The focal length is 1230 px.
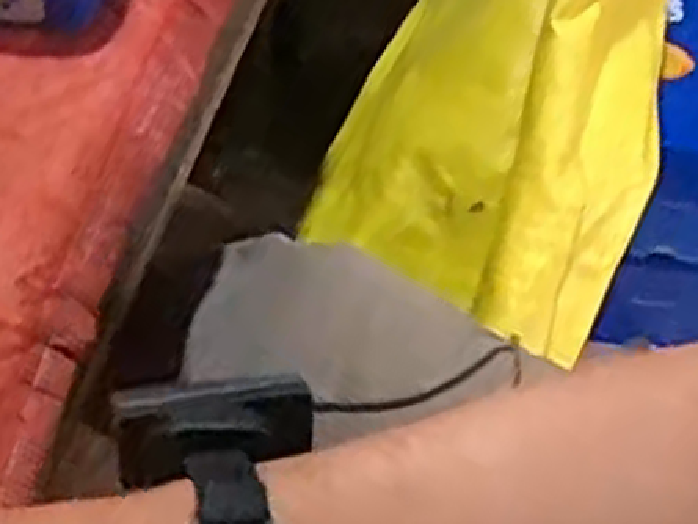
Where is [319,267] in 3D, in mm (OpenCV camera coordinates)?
(-17, 3, 683)

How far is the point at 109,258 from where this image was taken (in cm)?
56.9

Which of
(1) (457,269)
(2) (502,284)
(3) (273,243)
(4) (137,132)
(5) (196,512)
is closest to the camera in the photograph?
(5) (196,512)

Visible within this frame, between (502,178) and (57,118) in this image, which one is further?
(502,178)

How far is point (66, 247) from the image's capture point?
0.544 meters

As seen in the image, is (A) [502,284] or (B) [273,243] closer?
(B) [273,243]

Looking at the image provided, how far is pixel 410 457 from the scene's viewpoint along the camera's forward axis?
41.3cm

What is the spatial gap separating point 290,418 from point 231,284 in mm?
274

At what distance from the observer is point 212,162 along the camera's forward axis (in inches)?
46.63

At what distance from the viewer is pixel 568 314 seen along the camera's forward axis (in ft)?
2.875

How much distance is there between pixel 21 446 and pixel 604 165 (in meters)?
0.489

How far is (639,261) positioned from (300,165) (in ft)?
1.169

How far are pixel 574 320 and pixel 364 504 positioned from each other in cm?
50.4

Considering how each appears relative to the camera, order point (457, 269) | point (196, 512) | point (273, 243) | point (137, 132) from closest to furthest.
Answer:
point (196, 512) < point (137, 132) < point (273, 243) < point (457, 269)

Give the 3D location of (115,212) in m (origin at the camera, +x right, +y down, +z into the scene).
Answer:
(-0.110, -0.023, 0.573)

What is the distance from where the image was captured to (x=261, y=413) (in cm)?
43.0

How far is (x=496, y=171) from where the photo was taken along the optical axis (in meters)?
0.900

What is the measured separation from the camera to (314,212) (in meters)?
1.035

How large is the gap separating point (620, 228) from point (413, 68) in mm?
225

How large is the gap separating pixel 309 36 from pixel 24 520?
796mm

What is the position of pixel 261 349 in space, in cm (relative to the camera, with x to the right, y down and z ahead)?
(-5.0, 4.9, 69.4)

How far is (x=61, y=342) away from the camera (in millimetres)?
538

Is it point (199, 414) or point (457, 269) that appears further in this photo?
point (457, 269)
